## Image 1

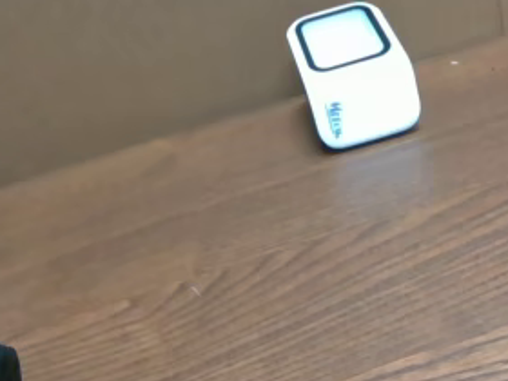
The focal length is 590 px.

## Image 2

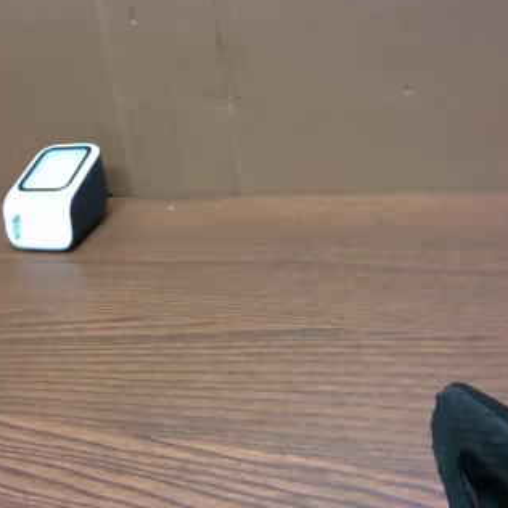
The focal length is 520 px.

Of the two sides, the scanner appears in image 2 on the left.
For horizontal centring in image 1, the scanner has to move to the left.
